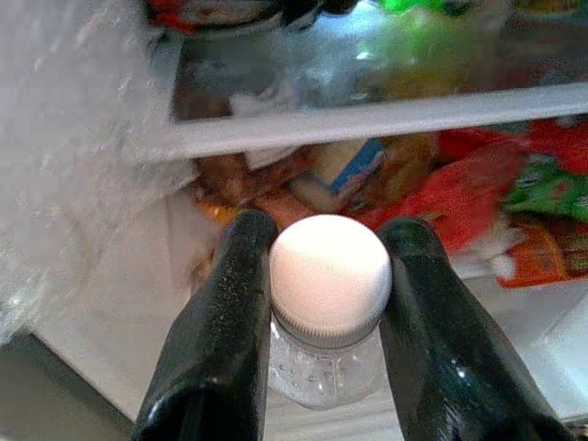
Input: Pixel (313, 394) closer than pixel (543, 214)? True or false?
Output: true
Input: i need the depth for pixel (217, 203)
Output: ~38.0 cm
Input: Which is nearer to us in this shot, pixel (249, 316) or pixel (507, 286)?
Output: pixel (249, 316)
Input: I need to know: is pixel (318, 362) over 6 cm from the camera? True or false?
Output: true
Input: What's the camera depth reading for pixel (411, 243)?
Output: ~8.5 cm
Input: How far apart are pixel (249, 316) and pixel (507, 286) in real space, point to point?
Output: ~42.6 cm
